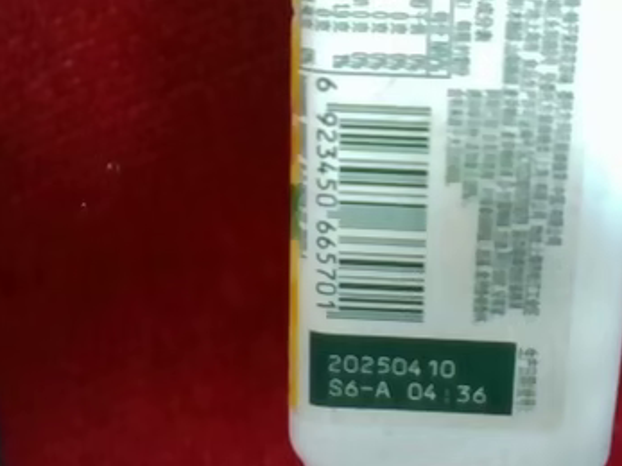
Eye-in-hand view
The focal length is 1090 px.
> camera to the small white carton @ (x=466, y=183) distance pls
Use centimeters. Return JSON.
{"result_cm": 12.1}
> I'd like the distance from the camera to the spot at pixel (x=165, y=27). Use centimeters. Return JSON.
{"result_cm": 16.0}
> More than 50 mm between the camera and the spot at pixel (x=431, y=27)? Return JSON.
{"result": true}
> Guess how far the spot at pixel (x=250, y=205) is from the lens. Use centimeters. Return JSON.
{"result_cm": 16.8}
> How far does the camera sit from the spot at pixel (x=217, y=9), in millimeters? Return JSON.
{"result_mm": 159}
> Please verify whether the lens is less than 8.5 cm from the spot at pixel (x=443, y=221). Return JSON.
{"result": false}
